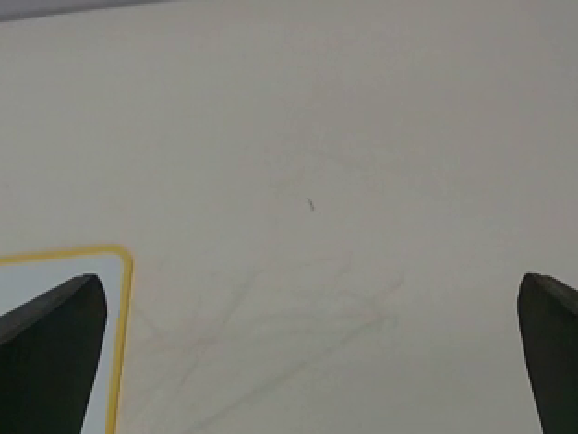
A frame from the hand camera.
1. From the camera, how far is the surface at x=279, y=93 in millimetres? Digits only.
682
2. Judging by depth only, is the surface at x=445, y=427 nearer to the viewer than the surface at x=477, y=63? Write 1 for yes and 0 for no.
1
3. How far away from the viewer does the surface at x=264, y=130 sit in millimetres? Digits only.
657
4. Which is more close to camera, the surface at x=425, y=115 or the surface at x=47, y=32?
surface at x=425, y=115
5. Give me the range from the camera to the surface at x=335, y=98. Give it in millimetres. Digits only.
667
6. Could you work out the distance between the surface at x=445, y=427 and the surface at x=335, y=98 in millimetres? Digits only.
318
